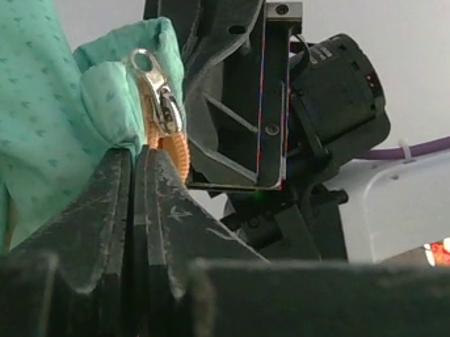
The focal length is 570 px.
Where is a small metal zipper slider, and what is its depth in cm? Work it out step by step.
Pixel: (143, 63)
Endpoints: (138, 48), (175, 132)
Apparent span = √((175 - 138)² + (132 - 48)²) = 92 px
Physical span ≈ 2.6 cm
Depth = focal length × physical span / apparent span = 570 × 2.6 / 92 = 16.1 cm
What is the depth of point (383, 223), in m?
0.349
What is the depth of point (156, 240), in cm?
8.4
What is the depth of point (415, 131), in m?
0.703
